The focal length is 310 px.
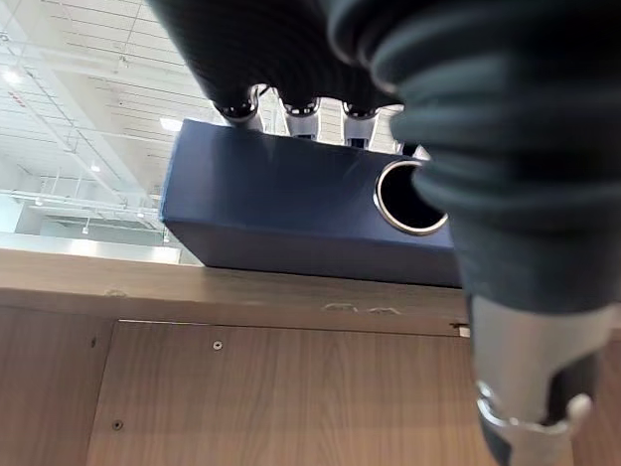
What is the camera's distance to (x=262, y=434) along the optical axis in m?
0.367

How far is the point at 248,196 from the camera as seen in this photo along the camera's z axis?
0.470 feet

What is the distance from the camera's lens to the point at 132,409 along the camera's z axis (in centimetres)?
35.4

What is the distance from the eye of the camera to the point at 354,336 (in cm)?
43.6

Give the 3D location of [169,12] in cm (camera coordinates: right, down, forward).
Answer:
(-3.3, -5.1, 7.6)

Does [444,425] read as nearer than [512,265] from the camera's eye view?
No

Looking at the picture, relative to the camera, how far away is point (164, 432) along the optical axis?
0.351 meters

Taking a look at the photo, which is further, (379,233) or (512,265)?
(379,233)

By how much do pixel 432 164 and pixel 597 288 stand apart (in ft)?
0.130

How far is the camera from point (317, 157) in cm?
15.1

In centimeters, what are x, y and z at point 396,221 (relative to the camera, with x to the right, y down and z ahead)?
(4.2, -0.6, 15.0)

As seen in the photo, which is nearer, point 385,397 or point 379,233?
point 379,233

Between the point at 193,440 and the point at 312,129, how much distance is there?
0.374 m

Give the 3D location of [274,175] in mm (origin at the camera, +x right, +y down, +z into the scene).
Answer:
(-16, -26, 145)

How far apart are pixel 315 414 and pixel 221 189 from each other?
355mm

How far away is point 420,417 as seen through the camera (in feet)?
1.359

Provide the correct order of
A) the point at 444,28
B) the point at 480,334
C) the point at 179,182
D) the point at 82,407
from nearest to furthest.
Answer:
the point at 444,28
the point at 480,334
the point at 179,182
the point at 82,407

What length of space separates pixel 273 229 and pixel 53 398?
0.973 ft

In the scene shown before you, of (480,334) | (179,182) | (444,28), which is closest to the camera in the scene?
(444,28)

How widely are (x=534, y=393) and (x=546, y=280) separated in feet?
0.099

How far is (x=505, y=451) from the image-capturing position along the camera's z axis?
0.078 meters

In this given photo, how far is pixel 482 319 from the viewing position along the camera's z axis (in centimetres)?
7.1

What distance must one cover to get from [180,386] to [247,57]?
0.390 metres
